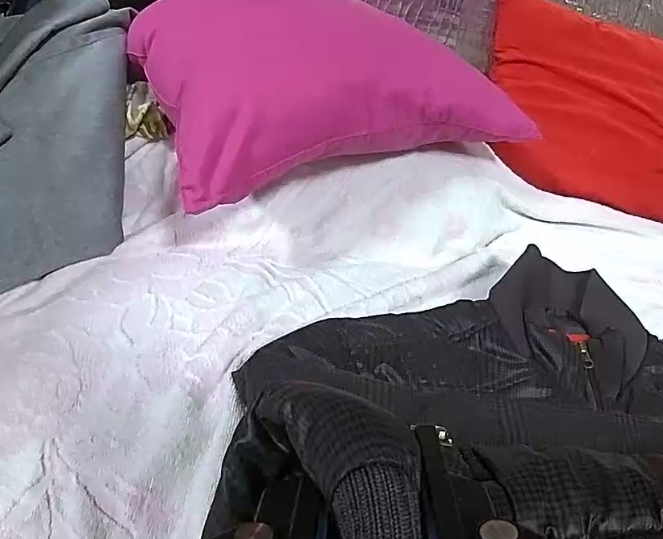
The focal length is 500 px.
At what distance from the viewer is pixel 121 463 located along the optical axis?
26.7 cm

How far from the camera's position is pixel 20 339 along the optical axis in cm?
33.7

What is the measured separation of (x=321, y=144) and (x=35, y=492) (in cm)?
33.9

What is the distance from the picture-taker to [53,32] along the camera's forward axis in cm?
46.1

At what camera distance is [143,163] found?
1.635 ft

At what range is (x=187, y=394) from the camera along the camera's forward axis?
315 mm

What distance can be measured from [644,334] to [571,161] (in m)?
0.400

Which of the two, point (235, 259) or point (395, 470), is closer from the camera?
point (395, 470)

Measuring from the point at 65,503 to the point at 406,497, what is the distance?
25.1 centimetres

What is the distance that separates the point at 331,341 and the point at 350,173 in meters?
0.234

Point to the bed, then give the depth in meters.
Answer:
(3,405), 0.288 meters

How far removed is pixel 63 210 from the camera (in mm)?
413

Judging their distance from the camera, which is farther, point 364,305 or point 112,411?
point 364,305

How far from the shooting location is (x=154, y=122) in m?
0.483

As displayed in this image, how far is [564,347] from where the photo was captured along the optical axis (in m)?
0.364

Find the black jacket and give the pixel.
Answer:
[569,397]

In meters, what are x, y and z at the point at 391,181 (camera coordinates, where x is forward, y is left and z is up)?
(0.515, -0.063, 0.093)

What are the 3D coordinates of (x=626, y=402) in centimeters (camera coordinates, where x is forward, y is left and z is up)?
(32.8, -23.1, -10.2)

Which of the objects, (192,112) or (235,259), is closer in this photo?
(192,112)
